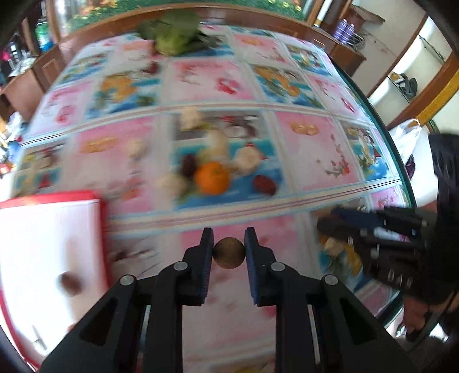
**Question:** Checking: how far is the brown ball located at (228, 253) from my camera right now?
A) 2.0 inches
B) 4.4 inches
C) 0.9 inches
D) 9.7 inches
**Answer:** B

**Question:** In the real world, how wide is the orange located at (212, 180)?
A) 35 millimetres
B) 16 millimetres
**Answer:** A

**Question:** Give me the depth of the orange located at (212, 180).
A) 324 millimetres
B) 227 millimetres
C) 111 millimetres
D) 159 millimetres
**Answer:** D

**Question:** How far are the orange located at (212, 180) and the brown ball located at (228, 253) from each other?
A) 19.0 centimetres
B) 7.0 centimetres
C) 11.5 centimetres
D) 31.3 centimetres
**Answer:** B

